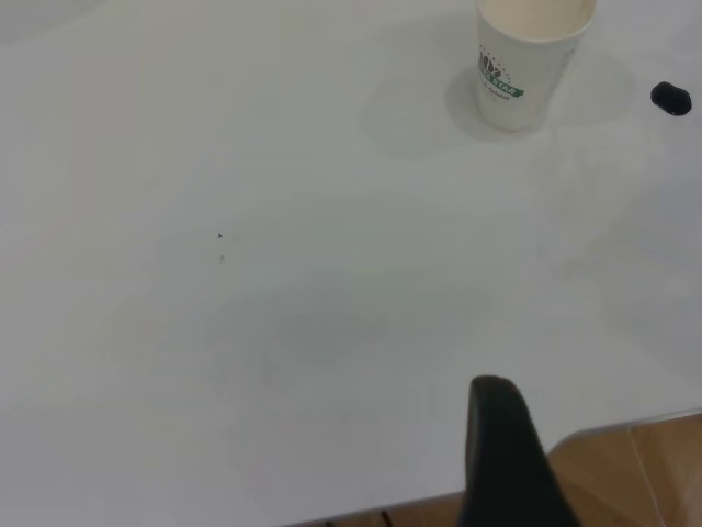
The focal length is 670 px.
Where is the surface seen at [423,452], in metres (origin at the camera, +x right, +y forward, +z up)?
(0.045, 0.468, -0.126)

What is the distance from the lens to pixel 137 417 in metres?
0.491

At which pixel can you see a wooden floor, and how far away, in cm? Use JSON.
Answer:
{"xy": [637, 472], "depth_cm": 127.1}

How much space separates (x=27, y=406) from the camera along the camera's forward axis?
19.65 inches

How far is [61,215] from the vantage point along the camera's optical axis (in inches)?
22.52

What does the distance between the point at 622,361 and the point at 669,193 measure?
0.154m

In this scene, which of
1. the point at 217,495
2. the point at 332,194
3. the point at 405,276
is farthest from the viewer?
the point at 332,194

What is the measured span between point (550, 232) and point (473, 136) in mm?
111

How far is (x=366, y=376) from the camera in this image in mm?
495

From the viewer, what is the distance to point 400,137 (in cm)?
58.9

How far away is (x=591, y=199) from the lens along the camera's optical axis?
0.550 m

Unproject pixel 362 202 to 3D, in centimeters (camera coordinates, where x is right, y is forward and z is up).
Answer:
(0.3, 56.2, 5.8)

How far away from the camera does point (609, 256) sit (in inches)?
20.74

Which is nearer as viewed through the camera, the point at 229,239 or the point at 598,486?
the point at 229,239

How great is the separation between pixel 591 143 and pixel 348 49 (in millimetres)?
239

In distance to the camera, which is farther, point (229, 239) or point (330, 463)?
point (229, 239)

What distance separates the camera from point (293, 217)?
1.834 ft

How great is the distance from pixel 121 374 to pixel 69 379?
3.9cm
